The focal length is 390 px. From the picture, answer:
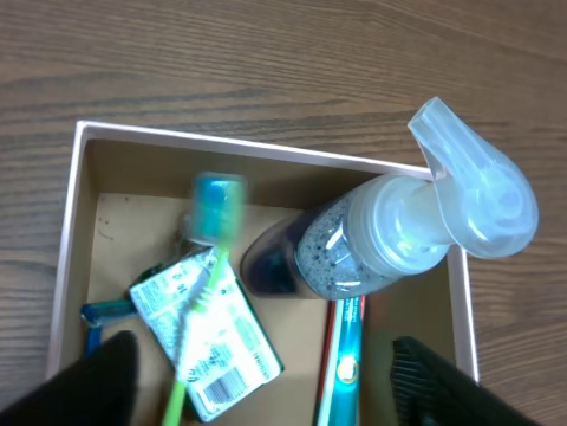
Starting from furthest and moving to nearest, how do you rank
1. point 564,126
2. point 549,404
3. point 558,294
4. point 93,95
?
point 564,126 > point 558,294 > point 549,404 > point 93,95

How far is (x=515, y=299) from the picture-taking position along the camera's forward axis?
34.8 centimetres

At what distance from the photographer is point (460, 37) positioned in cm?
39.2

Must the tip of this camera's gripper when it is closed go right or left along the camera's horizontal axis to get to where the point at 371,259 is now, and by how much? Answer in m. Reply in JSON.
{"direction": "right", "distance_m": 0.040}

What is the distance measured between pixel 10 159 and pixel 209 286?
14.0 cm

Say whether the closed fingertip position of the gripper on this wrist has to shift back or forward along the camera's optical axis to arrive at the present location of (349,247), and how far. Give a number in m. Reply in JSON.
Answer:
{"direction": "forward", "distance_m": 0.065}

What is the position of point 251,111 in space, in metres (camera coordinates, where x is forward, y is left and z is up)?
(0.284, 0.024, 0.075)

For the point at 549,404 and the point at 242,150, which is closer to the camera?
the point at 242,150

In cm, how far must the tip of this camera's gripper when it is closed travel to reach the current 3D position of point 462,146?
8.3

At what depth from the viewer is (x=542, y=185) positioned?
1.296ft

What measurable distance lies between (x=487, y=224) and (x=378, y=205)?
41 mm

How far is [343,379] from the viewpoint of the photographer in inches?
9.98

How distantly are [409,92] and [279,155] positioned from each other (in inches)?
8.81

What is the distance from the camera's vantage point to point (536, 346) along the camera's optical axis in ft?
1.141

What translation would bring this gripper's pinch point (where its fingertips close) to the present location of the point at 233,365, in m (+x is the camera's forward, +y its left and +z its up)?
(0.113, 0.023, -0.049)

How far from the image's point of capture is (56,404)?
6.2 cm

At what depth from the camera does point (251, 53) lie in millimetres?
294

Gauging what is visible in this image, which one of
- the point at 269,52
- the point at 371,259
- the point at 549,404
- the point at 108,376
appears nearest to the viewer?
the point at 108,376

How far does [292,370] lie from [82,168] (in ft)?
0.611

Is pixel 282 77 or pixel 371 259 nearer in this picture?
pixel 371 259

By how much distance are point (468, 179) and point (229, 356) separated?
15.2 centimetres

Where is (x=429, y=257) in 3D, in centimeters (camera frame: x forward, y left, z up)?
(15.4, -5.8, -1.8)

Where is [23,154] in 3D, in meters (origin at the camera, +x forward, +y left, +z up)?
(0.220, 0.154, 0.035)

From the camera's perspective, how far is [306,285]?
177 millimetres

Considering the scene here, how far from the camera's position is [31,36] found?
0.235 m

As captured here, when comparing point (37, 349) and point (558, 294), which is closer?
point (37, 349)

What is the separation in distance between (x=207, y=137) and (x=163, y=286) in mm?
84
